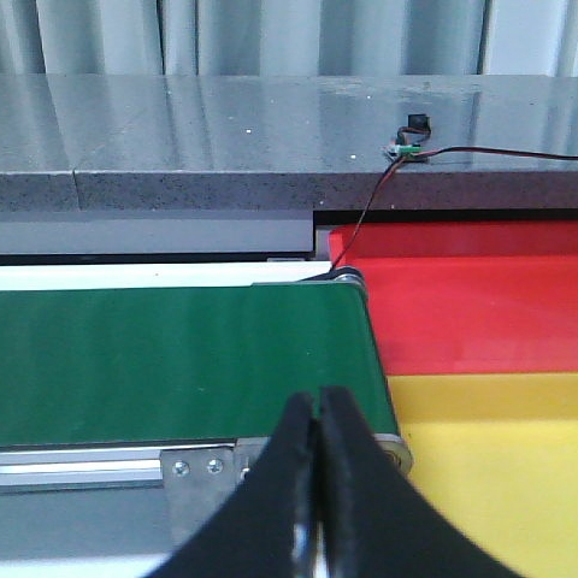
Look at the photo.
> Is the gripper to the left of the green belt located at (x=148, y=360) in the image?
No
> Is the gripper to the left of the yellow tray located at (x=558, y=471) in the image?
Yes
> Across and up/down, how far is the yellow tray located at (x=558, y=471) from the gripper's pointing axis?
Right 137 mm; down 155 mm
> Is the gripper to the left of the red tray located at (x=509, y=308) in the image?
Yes
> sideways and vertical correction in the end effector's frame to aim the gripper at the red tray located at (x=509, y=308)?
Right 165 mm; down 137 mm
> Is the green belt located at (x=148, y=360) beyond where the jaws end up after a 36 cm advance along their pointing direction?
No
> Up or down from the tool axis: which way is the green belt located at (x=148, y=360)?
Down
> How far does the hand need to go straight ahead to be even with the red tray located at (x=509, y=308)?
377 mm
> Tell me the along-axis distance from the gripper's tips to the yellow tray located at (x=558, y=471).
186 mm
